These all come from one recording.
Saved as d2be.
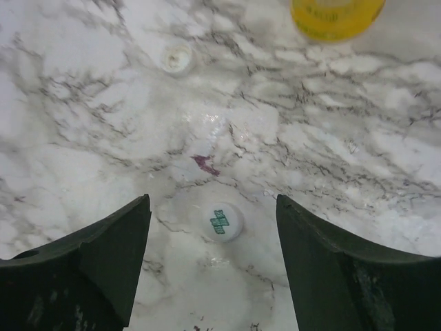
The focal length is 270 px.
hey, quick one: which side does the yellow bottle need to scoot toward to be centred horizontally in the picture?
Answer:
left
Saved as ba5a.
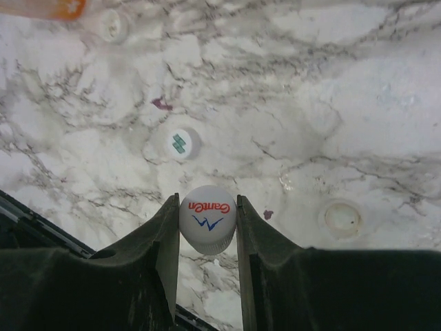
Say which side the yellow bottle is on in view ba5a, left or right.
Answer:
left
